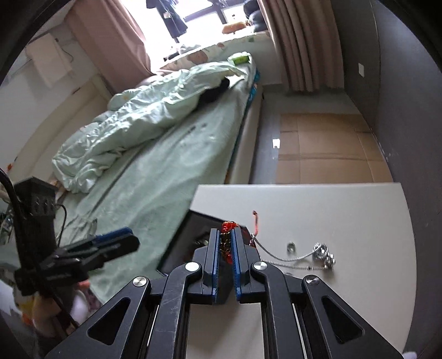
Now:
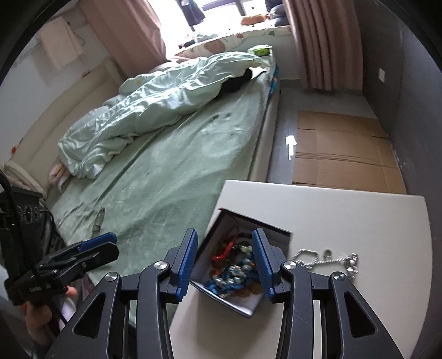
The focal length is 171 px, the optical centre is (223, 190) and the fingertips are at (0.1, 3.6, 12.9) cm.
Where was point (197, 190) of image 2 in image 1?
[174, 196]
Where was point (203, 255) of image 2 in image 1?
[172, 256]
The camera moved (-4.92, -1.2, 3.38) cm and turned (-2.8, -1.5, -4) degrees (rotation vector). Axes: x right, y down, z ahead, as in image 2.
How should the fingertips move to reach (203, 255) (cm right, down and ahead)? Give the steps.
In image 1: (172, 256)
Lens distortion: too large to triangulate
Depth ≈ 22.4 cm
Right of the camera ≈ -2.8 cm
Down from the camera ≈ 9.1 cm
Offset = (right, down, depth) − fingertips = (-2.8, 9.1, 22.4) − (0.1, 3.6, 12.9) = (-2.9, 5.5, 9.5) cm
Between the fingers? no
